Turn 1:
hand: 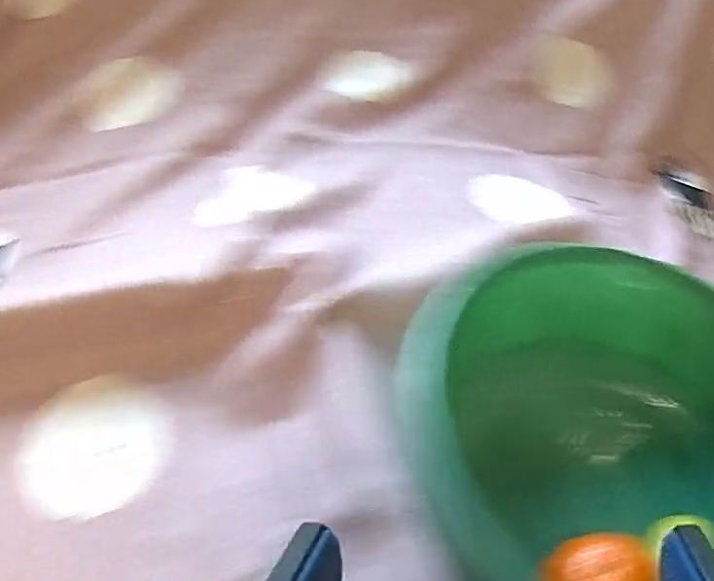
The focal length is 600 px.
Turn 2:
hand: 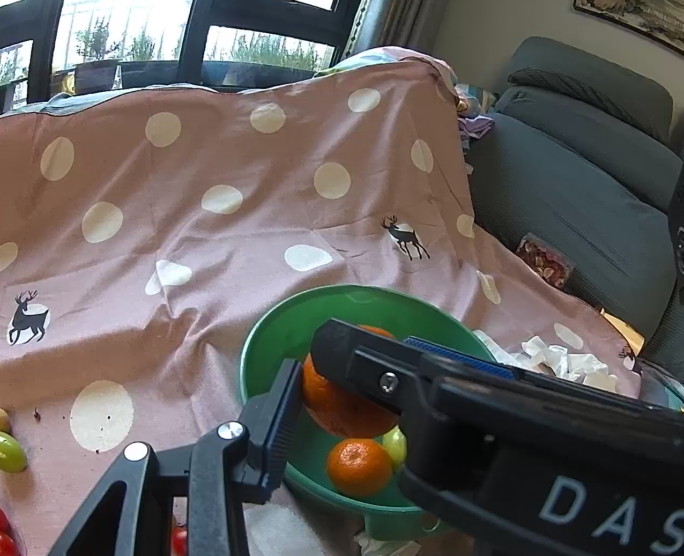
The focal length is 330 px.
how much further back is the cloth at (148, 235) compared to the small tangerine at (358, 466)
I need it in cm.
21 centimeters.
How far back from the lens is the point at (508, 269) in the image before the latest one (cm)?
25 centimeters.
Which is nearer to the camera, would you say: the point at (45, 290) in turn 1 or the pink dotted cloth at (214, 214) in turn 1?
The point at (45, 290) in turn 1.
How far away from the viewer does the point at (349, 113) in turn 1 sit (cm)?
47 centimeters.
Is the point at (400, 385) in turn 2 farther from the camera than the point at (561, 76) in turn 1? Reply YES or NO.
NO.
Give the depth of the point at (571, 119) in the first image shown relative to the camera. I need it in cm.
52 centimeters.
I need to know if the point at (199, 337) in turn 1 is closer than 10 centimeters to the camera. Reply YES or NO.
NO.
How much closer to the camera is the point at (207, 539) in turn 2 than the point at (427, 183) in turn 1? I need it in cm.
39 centimeters.
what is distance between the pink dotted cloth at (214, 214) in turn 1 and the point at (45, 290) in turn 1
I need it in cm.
12 centimeters.
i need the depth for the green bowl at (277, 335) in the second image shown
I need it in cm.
27 centimeters.
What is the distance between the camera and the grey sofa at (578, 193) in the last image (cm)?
60 centimeters.
